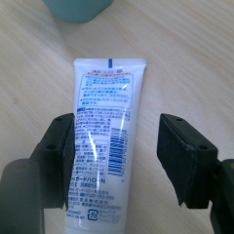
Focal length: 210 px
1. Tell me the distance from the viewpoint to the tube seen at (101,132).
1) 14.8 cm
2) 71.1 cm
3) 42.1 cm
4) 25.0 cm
1
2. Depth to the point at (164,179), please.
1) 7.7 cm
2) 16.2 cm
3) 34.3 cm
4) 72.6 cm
2
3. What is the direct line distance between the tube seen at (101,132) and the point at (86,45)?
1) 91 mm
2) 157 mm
1
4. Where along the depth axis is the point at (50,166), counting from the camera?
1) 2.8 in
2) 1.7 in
1
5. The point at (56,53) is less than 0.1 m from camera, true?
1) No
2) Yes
1
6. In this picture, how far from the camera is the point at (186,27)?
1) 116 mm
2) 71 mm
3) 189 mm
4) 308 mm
3
